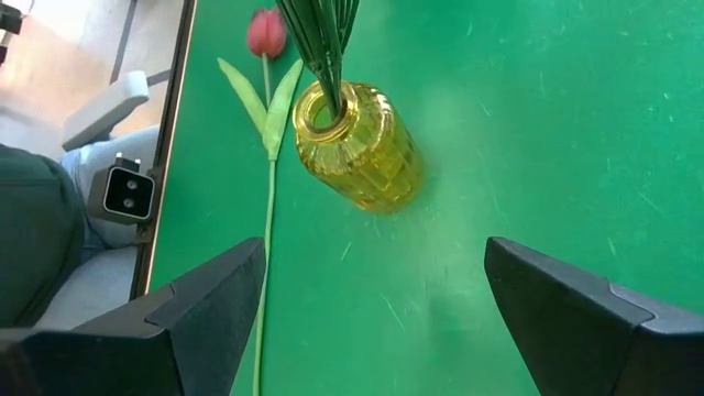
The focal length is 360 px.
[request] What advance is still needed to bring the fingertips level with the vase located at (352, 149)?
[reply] 8.5 centimetres
